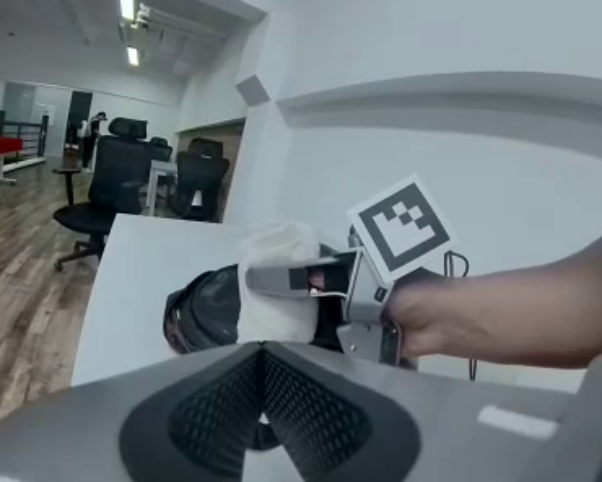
Prompt: Need depth of the spot at pixel (140, 21) from the camera. Round it. Don't use digits.
Response: two hundred twenty-four centimetres

Prompt: Farther one, the spot at pixel (44, 341) or the spot at pixel (212, 160)?
Response: the spot at pixel (212, 160)

Prompt: what depth is the spot at pixel (85, 256) at
Round it. Don't use digits.
Response: one hundred forty-three centimetres

Prompt: Need the farther of the spot at pixel (184, 85) and the spot at pixel (186, 196) from the camera.
Response: the spot at pixel (184, 85)

